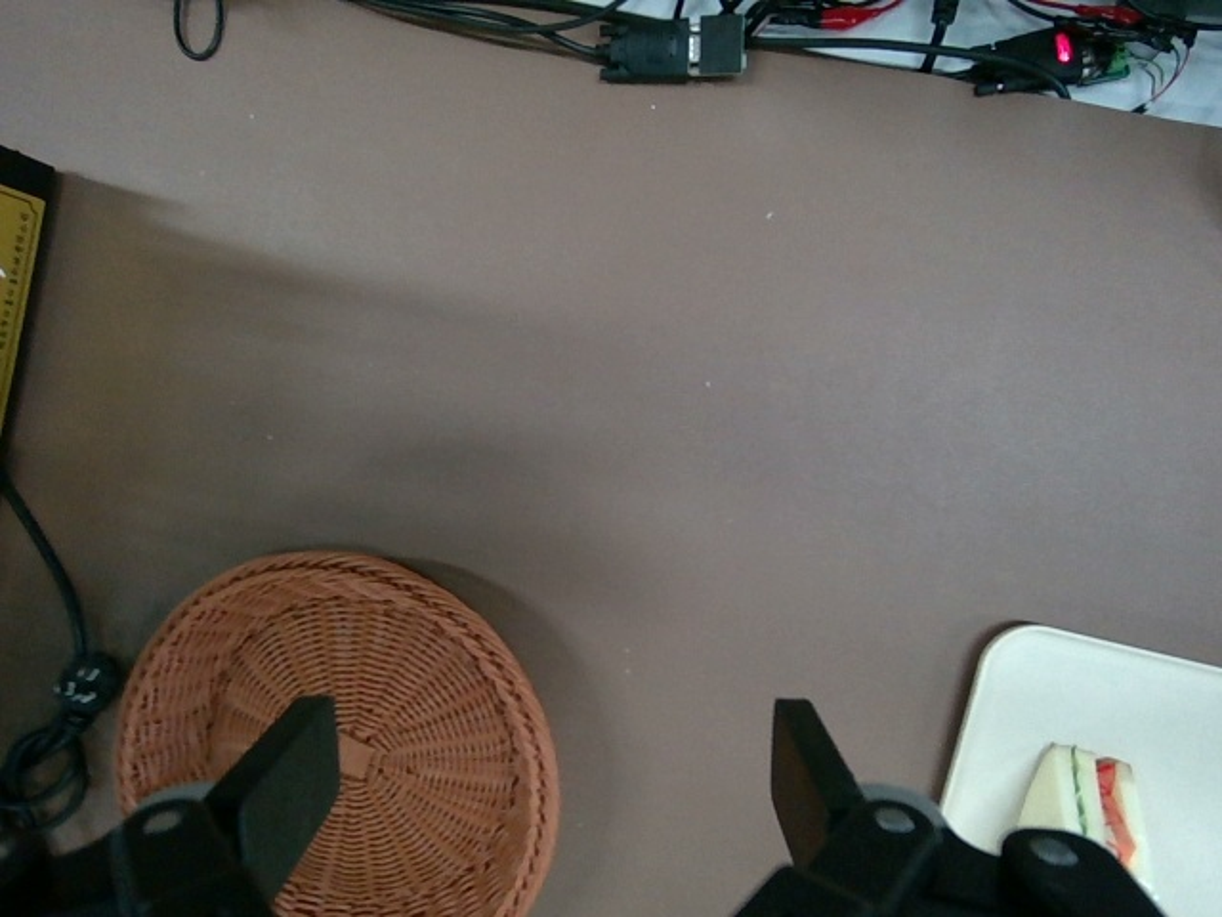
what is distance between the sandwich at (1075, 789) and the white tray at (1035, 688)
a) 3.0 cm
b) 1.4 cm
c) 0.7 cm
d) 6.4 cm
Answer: d
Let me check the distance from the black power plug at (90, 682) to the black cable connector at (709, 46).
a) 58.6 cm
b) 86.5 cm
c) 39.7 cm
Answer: a
